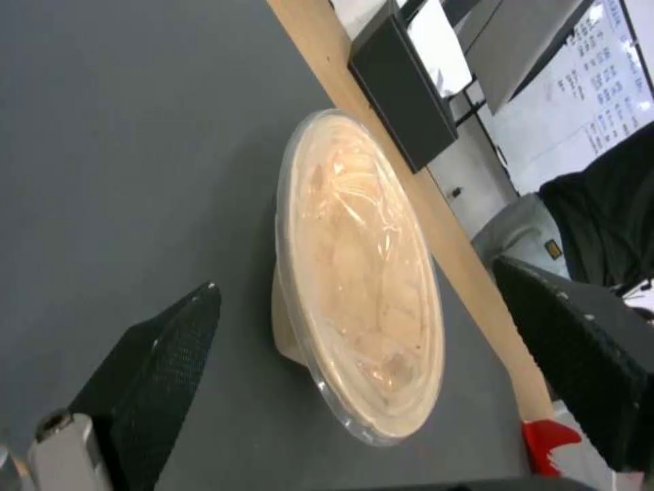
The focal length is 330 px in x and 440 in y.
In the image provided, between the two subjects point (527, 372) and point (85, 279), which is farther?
point (527, 372)

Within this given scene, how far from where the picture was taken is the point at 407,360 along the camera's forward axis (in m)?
0.218

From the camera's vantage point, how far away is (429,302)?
0.264 metres

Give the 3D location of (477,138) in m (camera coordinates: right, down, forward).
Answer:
(1.209, -0.664, 2.646)

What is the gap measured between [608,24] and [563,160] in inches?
25.74

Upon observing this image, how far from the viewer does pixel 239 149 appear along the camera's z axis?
0.252 m

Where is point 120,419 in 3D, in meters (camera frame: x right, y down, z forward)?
(-0.043, 0.027, 0.069)

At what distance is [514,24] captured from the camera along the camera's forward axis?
1434 millimetres

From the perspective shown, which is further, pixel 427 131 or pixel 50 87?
pixel 427 131

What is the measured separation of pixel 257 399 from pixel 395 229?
164mm

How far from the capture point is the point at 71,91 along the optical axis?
0.548 ft

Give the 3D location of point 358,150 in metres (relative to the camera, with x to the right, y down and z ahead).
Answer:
(0.026, -0.060, 0.268)

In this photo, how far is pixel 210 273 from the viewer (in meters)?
0.191

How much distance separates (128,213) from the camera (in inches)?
6.56

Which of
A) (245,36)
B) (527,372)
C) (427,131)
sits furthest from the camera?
(527,372)

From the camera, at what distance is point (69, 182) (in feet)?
0.493

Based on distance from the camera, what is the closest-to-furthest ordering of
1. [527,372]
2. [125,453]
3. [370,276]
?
1. [125,453]
2. [370,276]
3. [527,372]

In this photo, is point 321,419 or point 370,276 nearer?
point 321,419

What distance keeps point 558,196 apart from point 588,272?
205mm

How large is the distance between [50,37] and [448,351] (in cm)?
42.8

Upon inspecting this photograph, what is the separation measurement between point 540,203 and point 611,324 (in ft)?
4.216

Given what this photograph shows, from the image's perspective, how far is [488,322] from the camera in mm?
640

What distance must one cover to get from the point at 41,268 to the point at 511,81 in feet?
5.489
